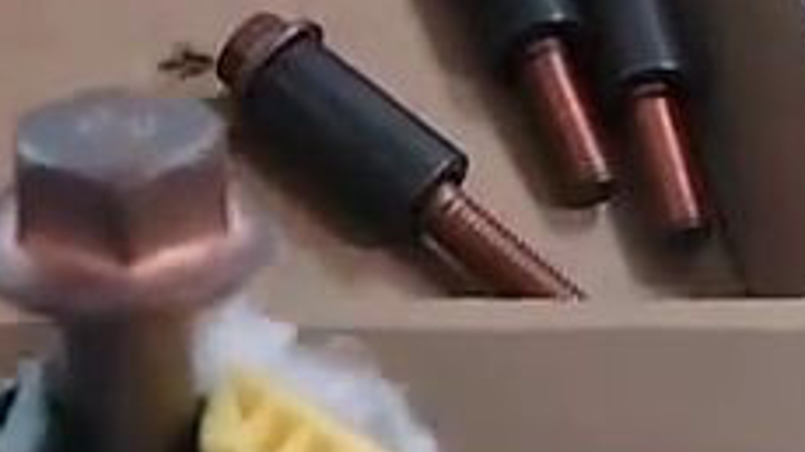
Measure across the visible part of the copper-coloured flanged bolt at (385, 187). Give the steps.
True span ≈ 2.2 cm
Opposite edges: (353, 226), (435, 130)
Apparent span = √((435 - 353)² + (226 - 130)²) = 126 px
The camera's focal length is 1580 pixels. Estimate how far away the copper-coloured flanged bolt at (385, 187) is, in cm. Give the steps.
Distance = focal length · true span / apparent span = 1580 · 2.2 / 126 = 27.6 cm
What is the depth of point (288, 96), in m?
0.28
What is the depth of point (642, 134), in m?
0.29
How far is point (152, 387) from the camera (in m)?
0.11
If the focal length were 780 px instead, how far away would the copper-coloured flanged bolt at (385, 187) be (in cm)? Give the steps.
Distance = focal length · true span / apparent span = 780 · 2.2 / 126 = 13.6 cm
